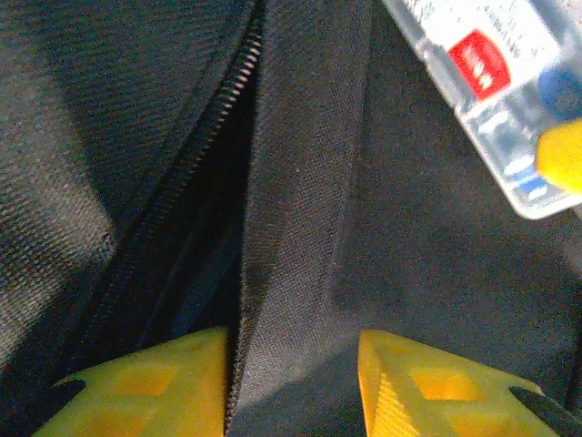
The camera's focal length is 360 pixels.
> Estimate the true distance between the spot at pixel (536, 228) and the spot at pixel (63, 353). Answer in m. Answer in a sentence.
The distance of the spot at pixel (536, 228) from the spot at pixel (63, 353) is about 0.188 m.
> Could you estimate how much farther the spot at pixel (536, 228) is from the camera than the spot at pixel (190, 168)? Answer in m. Answer in a sentence.
The spot at pixel (536, 228) is farther from the camera than the spot at pixel (190, 168) by 0.086 m.
> Does the spot at pixel (63, 353) lie beyond 0.2 m of the camera? (Y/N)
N.
> What's the camera-distance offset of the spot at pixel (376, 234) beyond the spot at pixel (125, 48)? Answer in m. Answer in a sentence.
The distance from the camera to the spot at pixel (376, 234) exceeds that to the spot at pixel (125, 48) by 0.065 m.
> Is the spot at pixel (111, 218) less than 0.04 m from the camera? (Y/N)
N.
> At what distance from the camera does the spot at pixel (36, 61) appear? Answer in m. Answer in a sentence.
The scene depth at the spot at pixel (36, 61) is 0.059 m.
